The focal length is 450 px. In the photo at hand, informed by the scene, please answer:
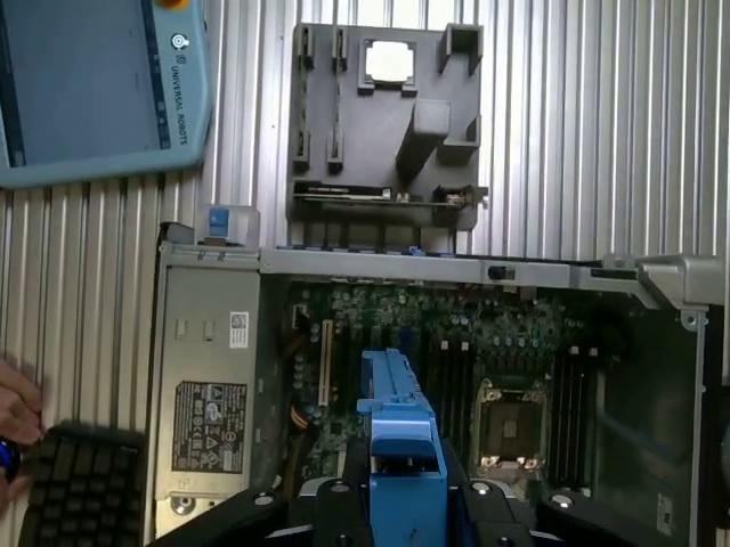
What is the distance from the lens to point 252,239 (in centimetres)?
34.5

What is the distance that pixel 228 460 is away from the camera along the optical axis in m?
0.32

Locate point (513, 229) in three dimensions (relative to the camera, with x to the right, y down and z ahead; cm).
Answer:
(16.4, -5.4, 49.3)

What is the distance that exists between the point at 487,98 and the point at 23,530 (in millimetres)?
664

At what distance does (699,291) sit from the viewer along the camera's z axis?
1.068 ft

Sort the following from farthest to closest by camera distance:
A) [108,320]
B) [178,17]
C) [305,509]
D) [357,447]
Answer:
[108,320], [178,17], [357,447], [305,509]

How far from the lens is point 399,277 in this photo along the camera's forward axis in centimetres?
32.1

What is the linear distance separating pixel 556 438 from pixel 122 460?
1.477 ft

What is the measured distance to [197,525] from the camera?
0.08 meters

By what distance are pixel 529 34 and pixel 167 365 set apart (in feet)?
1.65

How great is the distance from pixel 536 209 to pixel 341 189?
0.743ft

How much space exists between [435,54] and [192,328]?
382 mm

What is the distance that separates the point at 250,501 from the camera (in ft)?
0.30

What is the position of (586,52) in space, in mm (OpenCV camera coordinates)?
(251, -255, 502)

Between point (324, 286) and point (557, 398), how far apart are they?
27.4 cm

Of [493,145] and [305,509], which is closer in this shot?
[305,509]

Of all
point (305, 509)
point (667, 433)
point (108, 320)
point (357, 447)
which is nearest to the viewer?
point (305, 509)

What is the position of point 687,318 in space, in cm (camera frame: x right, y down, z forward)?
(24.0, 2.9, 32.9)

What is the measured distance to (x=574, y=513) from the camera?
9.0 centimetres

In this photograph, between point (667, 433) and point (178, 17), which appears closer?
point (667, 433)

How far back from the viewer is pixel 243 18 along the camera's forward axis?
48.8 cm

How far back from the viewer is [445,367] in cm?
47.3

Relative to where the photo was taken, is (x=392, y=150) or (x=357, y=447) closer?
(x=357, y=447)
